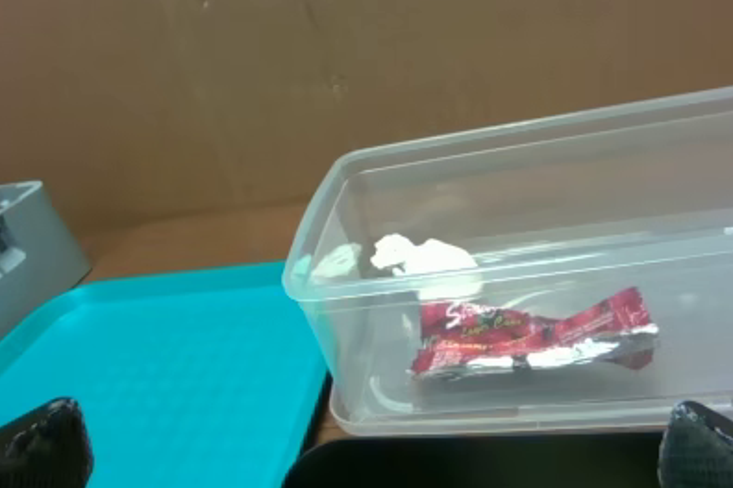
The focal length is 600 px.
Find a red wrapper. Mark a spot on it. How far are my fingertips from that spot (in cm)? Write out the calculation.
Where the fingertips would meet: pixel (371, 432), depth ~ 9.5 cm
Red wrapper: pixel (482, 341), depth ~ 31.9 cm
Ahead = object depth - fingertip depth = 31.9 - 9.5 = 22.4 cm
Right of the fingertips ~ 5.8 cm
Down from the fingertips ~ 3.4 cm
Distance = sqrt(ahead**2 + right**2 + down**2) = sqrt(22.4**2 + 5.8**2 + 3.4**2) = 23.4 cm
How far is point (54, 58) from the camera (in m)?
0.630
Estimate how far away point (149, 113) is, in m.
0.645
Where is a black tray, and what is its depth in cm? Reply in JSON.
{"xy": [474, 475], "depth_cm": 27.2}
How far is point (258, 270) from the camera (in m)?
0.511
